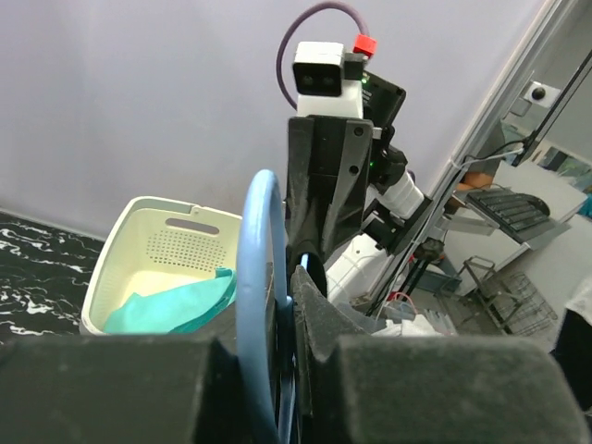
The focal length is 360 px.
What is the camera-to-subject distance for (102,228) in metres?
0.893

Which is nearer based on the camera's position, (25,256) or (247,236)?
(247,236)

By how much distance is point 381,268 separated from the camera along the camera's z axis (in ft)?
3.152

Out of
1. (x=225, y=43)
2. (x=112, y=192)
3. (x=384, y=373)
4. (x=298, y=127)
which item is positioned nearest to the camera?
(x=384, y=373)

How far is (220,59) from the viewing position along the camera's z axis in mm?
714

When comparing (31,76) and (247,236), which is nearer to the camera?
(247,236)

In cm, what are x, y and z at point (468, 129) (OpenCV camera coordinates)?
(38.6, -20.3, 77.5)

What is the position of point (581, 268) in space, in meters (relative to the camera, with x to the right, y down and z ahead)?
(1.770, 0.269, 2.168)

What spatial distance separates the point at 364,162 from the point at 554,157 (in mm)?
3394

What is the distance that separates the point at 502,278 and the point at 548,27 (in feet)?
7.706

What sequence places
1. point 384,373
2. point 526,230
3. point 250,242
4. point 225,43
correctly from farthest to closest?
point 526,230
point 225,43
point 250,242
point 384,373

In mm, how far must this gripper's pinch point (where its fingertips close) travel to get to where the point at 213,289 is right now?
445

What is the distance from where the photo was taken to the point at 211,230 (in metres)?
0.804

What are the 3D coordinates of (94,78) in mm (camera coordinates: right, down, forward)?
(-402, -302, 740)

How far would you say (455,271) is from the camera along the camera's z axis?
2.818m

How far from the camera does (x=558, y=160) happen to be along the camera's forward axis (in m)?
2.895

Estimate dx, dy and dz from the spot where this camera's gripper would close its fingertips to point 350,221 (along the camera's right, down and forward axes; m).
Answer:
(0.057, -0.021, 0.179)

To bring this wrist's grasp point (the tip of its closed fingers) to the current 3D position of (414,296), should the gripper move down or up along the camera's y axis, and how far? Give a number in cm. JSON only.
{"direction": "down", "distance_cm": 49.9}

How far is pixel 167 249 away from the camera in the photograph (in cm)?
80.9

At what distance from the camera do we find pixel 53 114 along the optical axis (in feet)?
2.557

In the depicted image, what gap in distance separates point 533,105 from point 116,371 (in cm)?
86.8

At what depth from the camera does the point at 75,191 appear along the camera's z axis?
86.5cm

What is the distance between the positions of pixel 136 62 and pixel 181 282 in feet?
1.557

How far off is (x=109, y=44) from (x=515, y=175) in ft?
10.559

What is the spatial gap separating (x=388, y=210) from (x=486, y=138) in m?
0.301

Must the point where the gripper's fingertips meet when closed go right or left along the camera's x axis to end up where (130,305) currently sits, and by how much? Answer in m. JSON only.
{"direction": "left", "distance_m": 0.262}
